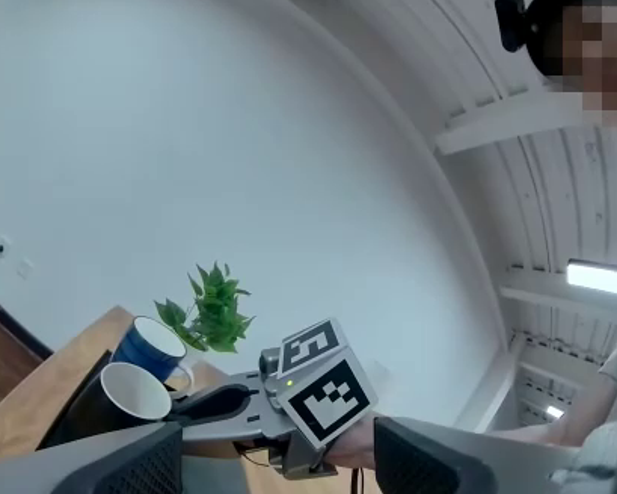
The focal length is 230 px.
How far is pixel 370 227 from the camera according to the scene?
145.0 cm

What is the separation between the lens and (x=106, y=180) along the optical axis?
0.90 metres

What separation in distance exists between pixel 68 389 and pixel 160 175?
108.0 centimetres

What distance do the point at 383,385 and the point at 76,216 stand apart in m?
1.57

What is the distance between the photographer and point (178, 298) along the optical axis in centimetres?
99.8

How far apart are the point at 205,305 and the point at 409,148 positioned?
68.52 inches

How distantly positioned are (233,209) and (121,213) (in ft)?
1.86

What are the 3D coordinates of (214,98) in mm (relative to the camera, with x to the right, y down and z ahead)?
(-479, -845, 1147)

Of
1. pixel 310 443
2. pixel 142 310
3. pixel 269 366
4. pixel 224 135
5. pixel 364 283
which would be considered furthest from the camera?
pixel 364 283

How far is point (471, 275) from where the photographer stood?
1882mm

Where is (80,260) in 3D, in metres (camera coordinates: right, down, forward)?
(-1.119, 0.002, 0.816)

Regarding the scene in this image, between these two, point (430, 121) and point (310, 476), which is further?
point (430, 121)

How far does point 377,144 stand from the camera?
1.52 m

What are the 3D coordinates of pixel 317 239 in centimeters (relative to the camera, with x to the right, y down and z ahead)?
(5.1, -4.3, 130.4)

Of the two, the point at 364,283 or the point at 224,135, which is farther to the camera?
the point at 364,283

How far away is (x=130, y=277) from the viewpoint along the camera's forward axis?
0.92 m

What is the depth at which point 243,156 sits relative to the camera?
46.56 inches

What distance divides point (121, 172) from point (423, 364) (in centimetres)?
239.2

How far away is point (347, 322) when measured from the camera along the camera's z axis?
135.0 cm

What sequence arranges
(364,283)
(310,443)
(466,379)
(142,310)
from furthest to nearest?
(466,379)
(364,283)
(142,310)
(310,443)

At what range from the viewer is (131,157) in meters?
0.96

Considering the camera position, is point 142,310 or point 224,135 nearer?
point 142,310

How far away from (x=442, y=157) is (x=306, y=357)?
193.5 cm
